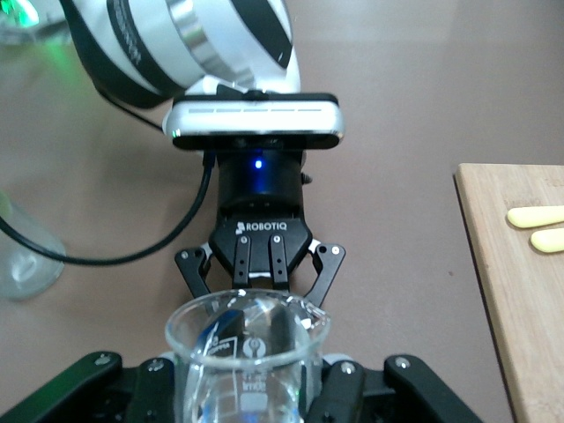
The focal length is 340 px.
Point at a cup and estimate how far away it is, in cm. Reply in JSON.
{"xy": [245, 345], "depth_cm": 12.8}
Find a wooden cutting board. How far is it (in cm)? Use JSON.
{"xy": [522, 279], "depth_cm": 30.2}
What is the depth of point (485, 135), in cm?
42.7
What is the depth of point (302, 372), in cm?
10.9
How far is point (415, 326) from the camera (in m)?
0.301
